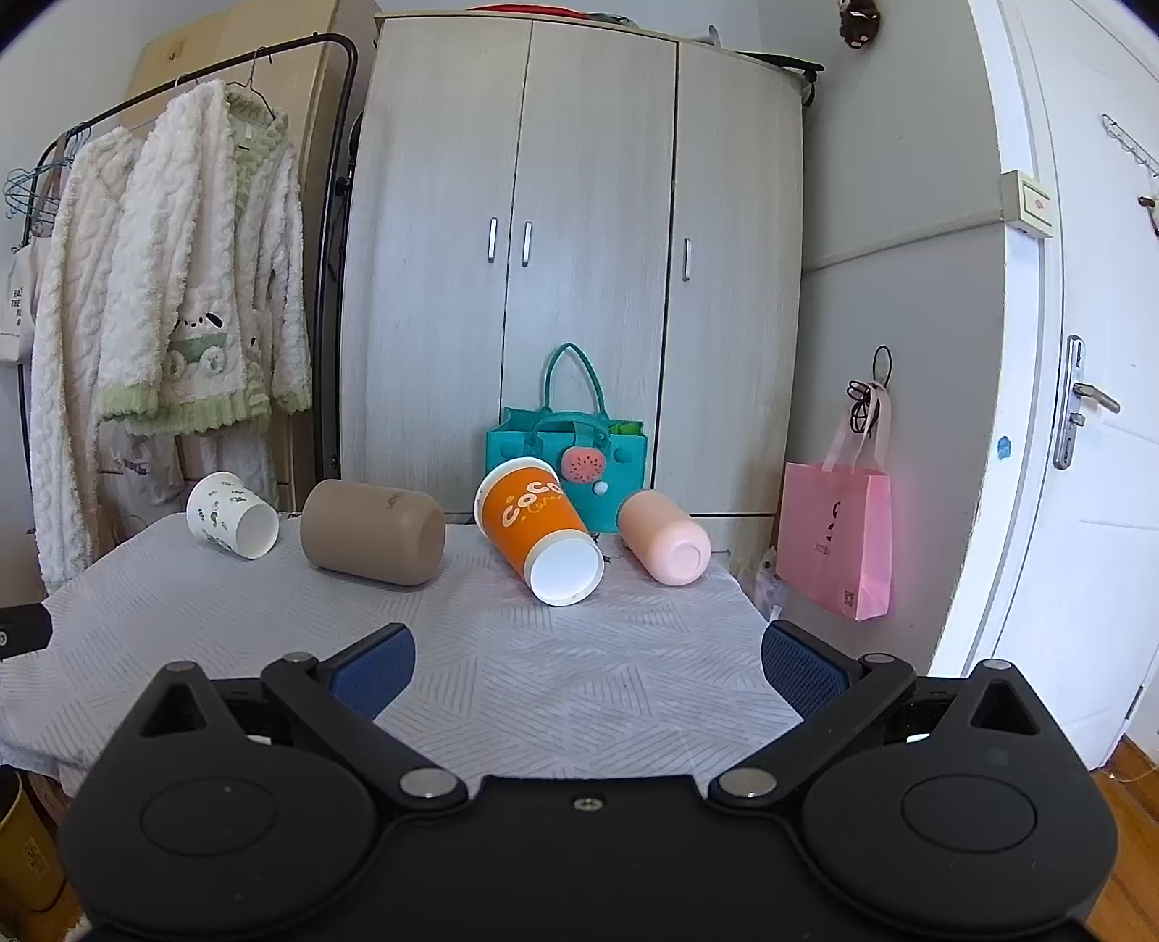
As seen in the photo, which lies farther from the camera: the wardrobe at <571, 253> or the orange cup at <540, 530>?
wardrobe

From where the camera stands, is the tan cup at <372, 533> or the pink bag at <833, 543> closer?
tan cup

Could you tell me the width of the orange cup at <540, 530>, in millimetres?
71

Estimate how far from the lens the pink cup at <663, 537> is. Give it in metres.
0.446

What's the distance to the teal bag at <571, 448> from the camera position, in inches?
37.8

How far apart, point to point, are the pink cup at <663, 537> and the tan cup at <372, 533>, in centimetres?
23.4

